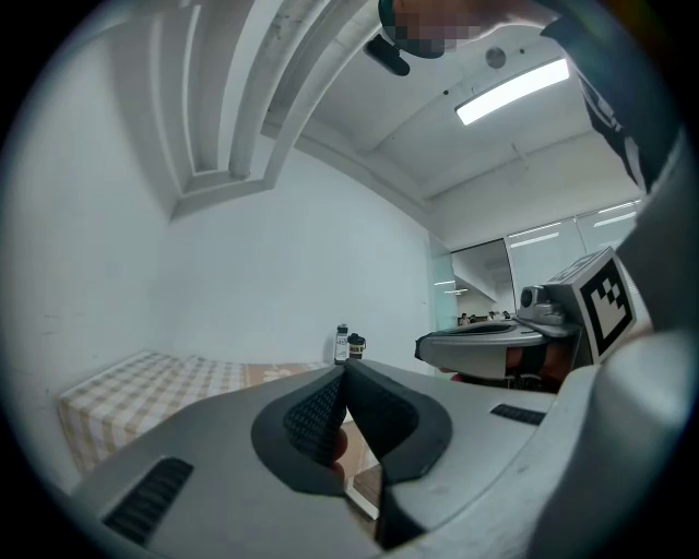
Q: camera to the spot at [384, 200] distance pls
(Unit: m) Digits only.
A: 1.75
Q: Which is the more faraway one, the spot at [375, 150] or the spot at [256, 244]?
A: spot at [375, 150]
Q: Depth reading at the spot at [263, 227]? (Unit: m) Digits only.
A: 0.93
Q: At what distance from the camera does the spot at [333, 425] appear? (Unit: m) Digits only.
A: 0.08
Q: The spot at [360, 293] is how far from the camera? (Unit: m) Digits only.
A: 1.30
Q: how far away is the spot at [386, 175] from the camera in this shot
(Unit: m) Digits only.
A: 2.09
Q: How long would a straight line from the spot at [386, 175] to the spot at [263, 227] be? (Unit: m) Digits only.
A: 1.95
